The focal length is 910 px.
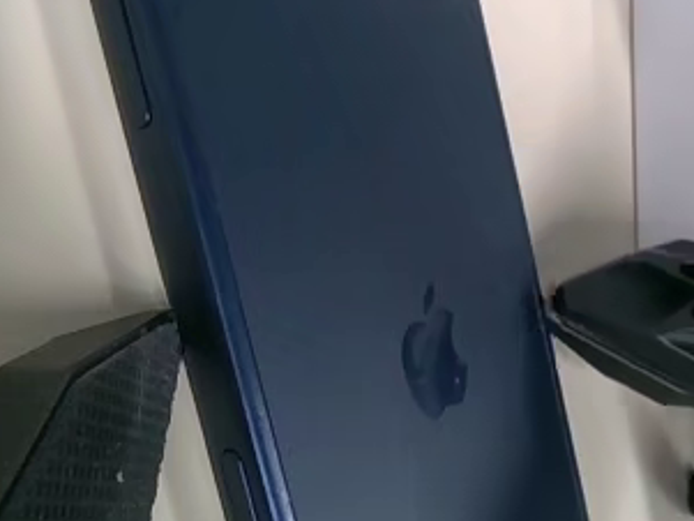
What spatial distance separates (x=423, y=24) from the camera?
0.133 m

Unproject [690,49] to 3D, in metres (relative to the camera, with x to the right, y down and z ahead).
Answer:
(0.084, -0.051, 0.220)

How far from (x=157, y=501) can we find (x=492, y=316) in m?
0.060

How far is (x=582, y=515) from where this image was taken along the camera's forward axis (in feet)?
0.510

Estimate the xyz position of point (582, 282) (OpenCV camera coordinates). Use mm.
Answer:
(42, 4, 164)

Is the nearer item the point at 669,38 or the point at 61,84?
the point at 61,84

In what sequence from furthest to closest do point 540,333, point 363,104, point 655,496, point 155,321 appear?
point 655,496, point 540,333, point 363,104, point 155,321

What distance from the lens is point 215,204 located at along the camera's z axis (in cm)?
10.0

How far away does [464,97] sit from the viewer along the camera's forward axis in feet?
0.459

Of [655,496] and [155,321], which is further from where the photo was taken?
[655,496]

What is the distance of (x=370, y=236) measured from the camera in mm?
116

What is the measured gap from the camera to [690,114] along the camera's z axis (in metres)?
0.216

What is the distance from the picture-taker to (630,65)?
8.94 inches

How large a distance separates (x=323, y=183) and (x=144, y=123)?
2.2 cm

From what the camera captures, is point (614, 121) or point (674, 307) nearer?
point (674, 307)

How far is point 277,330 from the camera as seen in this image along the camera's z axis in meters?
0.103

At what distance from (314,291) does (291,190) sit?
12 mm

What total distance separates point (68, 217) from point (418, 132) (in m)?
0.051

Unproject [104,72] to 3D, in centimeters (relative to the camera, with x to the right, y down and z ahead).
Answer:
(-2.7, -2.1, 10.5)

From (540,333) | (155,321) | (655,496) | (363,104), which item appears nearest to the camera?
(155,321)

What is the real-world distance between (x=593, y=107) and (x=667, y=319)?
66 mm

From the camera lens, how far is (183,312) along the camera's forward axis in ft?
0.340
